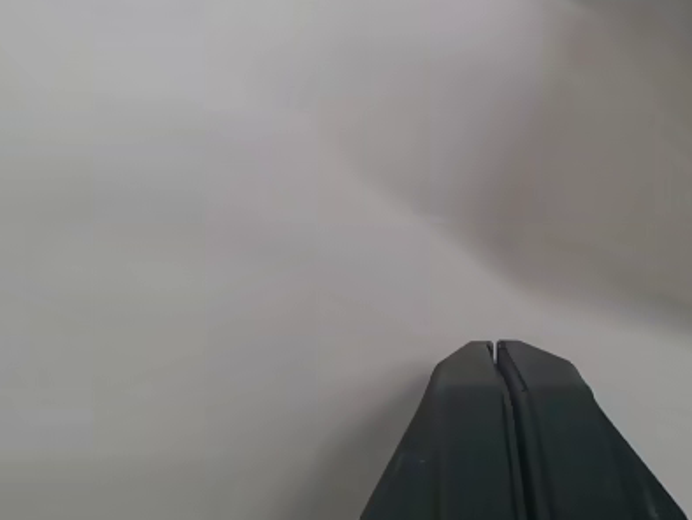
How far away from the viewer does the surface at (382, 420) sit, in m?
I'd estimate 0.093 m.
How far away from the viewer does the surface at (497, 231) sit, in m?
I'd estimate 0.110 m.
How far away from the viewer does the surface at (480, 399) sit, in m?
I'd estimate 0.072 m.
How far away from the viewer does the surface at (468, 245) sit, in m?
I'd estimate 0.108 m.
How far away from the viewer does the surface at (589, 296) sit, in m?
I'd estimate 0.107 m.
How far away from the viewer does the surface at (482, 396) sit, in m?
I'd estimate 0.072 m.
